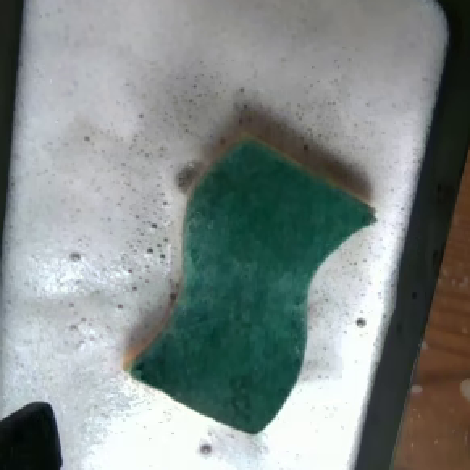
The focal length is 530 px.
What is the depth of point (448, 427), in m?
0.28
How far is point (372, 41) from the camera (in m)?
0.22
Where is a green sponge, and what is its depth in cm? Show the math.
Location: (270, 217)
Edges: (187, 404), (301, 168)
Size in the image = √((301 − 187)² + (404 − 168)²) = 262 px
True size ≈ 11.4 cm
Depth = focal length × true size ÷ size in the image = 530 × 11.4 ÷ 262 = 23.1 cm
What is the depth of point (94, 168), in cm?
22.1
